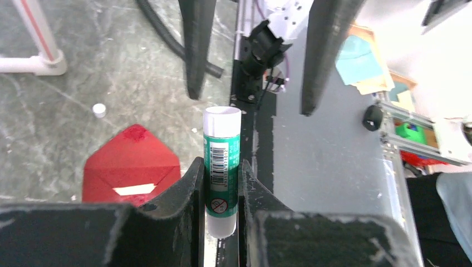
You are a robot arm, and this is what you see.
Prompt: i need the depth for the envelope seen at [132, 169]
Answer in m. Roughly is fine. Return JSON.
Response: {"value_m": 0.44}

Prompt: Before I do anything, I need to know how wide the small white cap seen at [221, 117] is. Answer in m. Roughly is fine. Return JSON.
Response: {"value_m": 0.02}

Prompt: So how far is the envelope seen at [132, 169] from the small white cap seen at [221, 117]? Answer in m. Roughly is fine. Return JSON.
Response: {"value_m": 0.38}

